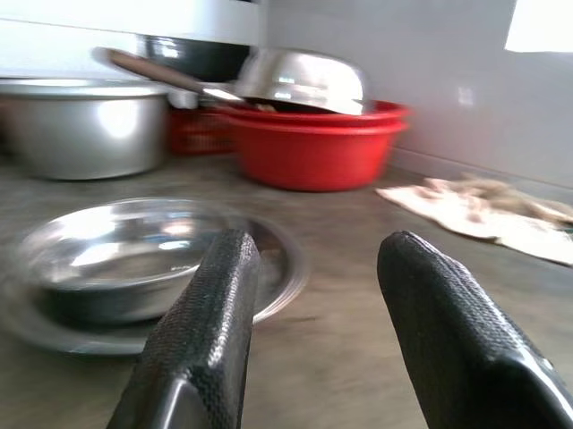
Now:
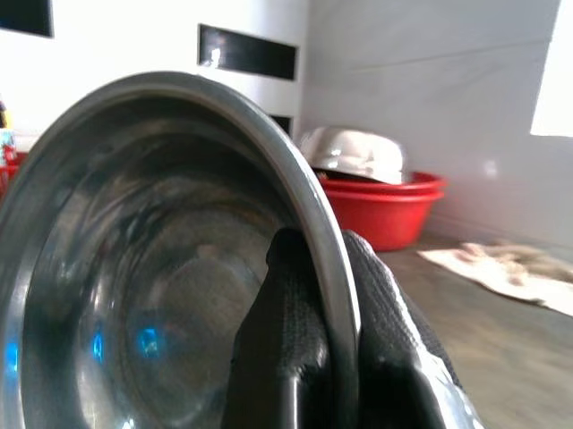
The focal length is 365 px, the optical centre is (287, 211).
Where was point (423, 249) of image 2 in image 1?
[383, 187]
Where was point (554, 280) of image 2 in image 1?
[517, 215]
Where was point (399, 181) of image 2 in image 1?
[359, 112]
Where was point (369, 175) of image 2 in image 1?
[323, 105]
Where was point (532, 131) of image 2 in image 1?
[506, 46]
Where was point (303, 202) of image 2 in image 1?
moved
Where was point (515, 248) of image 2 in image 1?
[481, 182]
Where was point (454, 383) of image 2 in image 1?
on the gripper
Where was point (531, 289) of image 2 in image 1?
[490, 226]
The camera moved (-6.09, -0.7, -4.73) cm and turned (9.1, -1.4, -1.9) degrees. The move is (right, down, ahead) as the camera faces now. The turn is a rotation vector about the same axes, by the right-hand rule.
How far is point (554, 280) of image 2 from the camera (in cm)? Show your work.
In image 1: (517, 215)
Lens distortion: small
With the camera's turn undone = (517, 215) rotated by (-9.1, 1.4, 1.9) degrees = (532, 282)
Disparity in x = 532 − 554 = -22 px
Pixels from centre = 532 − 287 = 245 px
Depth = (focal length × move right − pixels from centre × move ahead) / disparity = (365 × (-6.09) − 245 × (-4.73)) / (-22) = (-2222.85 − (-1158.85)) / (-22) = -1064 / (-22) = 48.4 cm
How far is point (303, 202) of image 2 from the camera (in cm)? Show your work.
In image 1: it moved, so can't triangulate
Depth ≈ 6.5 cm
